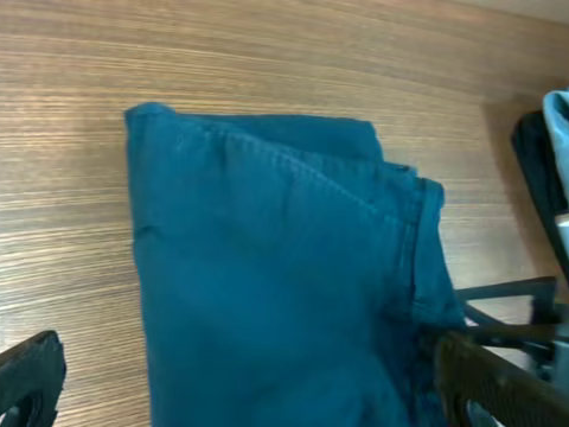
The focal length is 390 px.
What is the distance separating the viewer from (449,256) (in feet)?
1.230

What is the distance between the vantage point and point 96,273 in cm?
24.0

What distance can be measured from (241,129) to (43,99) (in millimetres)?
140

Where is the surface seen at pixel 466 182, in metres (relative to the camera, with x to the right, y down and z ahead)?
(0.185, -0.032, 0.408)

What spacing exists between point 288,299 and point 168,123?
15.5 centimetres

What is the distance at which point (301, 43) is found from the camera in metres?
0.353

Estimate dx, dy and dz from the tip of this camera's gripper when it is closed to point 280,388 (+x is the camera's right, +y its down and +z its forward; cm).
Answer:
(0.6, 9.0, 17.7)

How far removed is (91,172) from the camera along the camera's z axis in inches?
9.91

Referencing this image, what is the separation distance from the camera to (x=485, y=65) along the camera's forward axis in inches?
18.27

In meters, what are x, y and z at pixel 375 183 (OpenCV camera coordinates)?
(0.074, -0.025, 0.326)

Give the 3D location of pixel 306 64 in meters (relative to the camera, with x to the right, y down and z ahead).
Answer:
(0.019, -0.135, 0.350)

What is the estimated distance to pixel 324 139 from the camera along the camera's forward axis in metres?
0.328

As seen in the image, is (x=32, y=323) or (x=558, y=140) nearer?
(x=32, y=323)

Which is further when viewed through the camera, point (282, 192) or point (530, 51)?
point (530, 51)

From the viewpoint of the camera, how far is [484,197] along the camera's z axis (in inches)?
16.34

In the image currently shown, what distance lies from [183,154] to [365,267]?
0.167m

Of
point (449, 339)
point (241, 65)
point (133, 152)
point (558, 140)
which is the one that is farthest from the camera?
point (558, 140)

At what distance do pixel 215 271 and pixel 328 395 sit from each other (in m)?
0.124

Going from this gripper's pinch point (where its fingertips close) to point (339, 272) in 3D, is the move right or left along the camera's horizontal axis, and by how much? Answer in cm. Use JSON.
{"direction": "right", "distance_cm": 5.1}

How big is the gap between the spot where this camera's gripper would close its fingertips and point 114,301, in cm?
18.0

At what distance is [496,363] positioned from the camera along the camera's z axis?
7.8 cm

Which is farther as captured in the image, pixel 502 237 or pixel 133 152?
pixel 502 237

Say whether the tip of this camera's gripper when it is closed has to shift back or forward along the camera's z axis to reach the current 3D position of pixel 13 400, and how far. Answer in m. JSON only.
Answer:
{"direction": "back", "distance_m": 0.024}

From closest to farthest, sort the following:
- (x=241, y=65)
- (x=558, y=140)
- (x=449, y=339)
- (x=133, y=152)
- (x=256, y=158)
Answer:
(x=449, y=339), (x=133, y=152), (x=256, y=158), (x=241, y=65), (x=558, y=140)

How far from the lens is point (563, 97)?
41.0 cm

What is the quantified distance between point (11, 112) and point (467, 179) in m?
0.407

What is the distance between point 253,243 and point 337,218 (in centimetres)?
7.2
